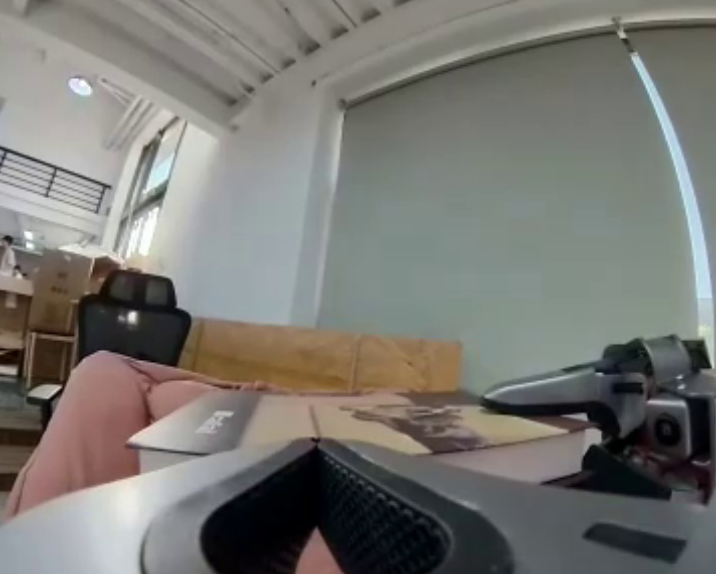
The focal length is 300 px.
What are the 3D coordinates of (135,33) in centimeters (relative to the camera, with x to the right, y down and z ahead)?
(-151.5, -187.2, 144.7)

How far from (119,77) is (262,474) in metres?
2.783

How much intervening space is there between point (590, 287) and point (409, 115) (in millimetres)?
1306

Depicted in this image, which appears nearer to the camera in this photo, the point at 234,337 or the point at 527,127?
the point at 527,127

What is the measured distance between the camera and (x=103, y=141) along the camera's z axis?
4.170m

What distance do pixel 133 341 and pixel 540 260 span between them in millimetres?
1727

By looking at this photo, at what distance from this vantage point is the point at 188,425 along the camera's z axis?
0.417 ft

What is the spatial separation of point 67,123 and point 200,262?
192.95 inches

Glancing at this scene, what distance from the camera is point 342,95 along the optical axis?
192.2 centimetres

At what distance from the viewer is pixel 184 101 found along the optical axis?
1969 mm

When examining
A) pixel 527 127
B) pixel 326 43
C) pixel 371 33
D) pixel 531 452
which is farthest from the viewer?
pixel 326 43

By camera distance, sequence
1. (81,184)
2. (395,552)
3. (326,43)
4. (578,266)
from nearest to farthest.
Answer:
(395,552), (578,266), (326,43), (81,184)

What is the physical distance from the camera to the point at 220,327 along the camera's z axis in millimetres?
1705

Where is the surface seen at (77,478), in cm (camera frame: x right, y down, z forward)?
(-32.5, 23.2, 23.0)

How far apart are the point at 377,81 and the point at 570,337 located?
180.0cm

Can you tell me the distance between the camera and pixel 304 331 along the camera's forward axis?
4.570 feet

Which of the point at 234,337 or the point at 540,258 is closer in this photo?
the point at 540,258

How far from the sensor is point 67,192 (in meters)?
3.885

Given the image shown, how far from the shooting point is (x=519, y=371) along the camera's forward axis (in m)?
1.117

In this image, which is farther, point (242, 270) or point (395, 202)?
point (242, 270)

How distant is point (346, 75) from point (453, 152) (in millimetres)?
916

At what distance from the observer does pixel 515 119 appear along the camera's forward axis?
4.336ft

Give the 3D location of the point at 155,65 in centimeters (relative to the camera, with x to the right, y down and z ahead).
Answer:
(-147.9, -173.5, 170.7)
